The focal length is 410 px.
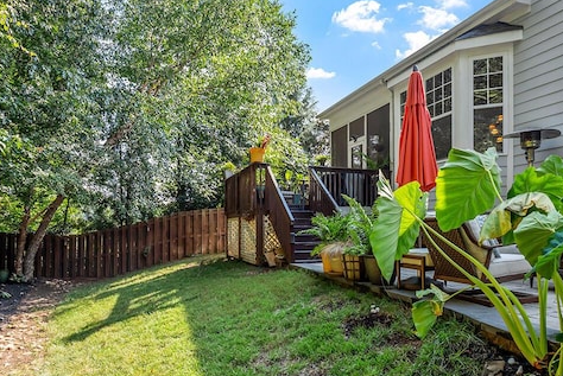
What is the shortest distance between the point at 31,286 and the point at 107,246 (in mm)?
2160

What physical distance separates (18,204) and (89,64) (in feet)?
14.9

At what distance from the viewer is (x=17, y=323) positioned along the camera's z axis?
239 inches

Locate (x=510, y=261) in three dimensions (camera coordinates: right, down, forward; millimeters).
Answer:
(2127, 684, 3728)

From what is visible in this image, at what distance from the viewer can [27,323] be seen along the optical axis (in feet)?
20.1

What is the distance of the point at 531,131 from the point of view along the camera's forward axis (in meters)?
5.32

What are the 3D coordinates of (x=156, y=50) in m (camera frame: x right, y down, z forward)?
(-2.91, -3.22, 9.78)

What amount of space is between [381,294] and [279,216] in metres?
3.49

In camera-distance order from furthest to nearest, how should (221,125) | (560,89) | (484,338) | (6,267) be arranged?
(221,125) → (6,267) → (560,89) → (484,338)

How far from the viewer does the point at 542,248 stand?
6.10 ft

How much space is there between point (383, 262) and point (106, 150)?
25.4 feet

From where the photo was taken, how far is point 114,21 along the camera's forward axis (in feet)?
28.2

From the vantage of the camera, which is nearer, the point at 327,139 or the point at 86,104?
the point at 86,104

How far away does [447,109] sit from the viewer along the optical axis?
6757 millimetres

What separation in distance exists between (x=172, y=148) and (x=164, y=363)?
638 cm

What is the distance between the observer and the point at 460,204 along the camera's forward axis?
230 cm

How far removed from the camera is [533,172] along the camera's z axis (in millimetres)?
2259

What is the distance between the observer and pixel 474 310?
3.04 meters

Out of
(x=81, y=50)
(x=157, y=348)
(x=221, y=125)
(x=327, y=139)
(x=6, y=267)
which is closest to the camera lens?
(x=157, y=348)

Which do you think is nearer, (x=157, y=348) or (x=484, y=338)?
(x=484, y=338)

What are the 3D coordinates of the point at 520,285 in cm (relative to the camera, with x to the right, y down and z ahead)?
(255, 104, 427)

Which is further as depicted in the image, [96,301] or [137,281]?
[137,281]

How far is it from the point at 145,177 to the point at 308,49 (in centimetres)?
713
